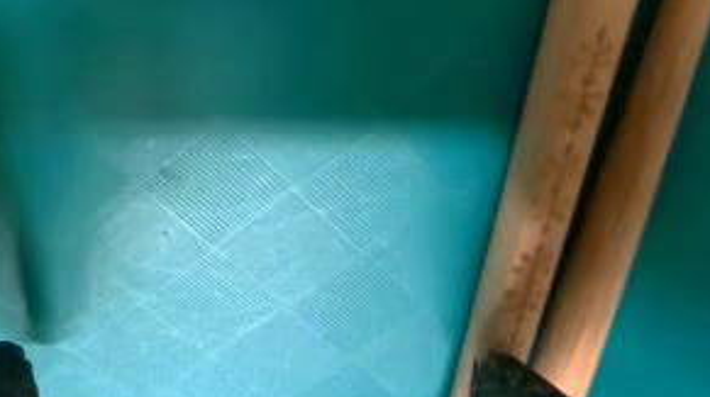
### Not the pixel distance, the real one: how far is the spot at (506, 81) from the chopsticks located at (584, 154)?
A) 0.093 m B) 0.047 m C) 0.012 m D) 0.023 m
C) 0.012 m

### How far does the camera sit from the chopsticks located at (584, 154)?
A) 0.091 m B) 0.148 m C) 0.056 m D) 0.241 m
A) 0.091 m

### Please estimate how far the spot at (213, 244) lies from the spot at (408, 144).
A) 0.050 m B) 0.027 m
B) 0.027 m

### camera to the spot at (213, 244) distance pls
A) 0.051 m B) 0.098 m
B) 0.098 m

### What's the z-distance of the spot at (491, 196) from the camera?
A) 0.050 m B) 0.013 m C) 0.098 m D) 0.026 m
C) 0.098 m

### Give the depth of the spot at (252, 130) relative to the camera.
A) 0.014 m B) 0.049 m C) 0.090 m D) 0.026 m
C) 0.090 m

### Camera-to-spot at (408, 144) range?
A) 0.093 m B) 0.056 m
A) 0.093 m

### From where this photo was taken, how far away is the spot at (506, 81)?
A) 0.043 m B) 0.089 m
B) 0.089 m

